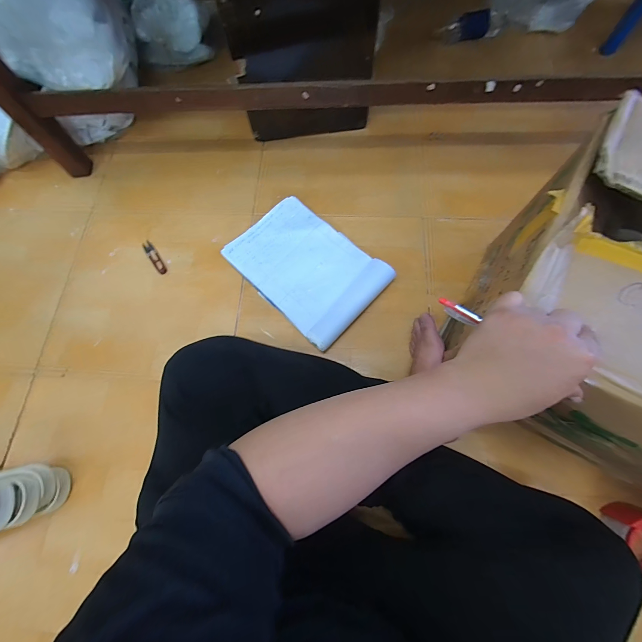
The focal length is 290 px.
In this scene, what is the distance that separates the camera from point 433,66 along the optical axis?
0.820 meters

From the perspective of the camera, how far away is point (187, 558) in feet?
0.523

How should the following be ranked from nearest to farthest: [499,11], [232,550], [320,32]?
[232,550] → [320,32] → [499,11]

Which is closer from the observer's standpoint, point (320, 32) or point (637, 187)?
point (637, 187)

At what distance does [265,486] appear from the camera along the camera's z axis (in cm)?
20.4

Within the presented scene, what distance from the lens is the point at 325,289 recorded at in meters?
0.610

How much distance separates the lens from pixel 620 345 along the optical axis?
0.897 ft

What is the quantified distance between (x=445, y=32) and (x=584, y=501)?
1183mm

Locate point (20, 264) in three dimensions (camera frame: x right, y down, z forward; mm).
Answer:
(-692, -130, 668)

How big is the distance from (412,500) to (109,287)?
0.740 m

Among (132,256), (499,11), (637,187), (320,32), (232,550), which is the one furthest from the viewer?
(499,11)

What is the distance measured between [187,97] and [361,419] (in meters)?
0.689

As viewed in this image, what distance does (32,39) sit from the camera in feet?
1.821

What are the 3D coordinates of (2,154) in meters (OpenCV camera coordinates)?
(-0.767, -0.401, 0.698)

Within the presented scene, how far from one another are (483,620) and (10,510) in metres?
0.681

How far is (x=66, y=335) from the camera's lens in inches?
24.11

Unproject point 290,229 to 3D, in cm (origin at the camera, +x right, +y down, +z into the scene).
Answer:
(-6.9, -20.9, 65.9)

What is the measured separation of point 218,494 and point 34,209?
0.938 m

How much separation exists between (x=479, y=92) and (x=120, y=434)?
92.9 centimetres

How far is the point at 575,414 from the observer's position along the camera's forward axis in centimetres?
31.4

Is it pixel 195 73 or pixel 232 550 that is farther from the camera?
pixel 195 73

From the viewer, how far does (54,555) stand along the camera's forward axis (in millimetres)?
483

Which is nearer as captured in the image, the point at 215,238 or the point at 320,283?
the point at 320,283
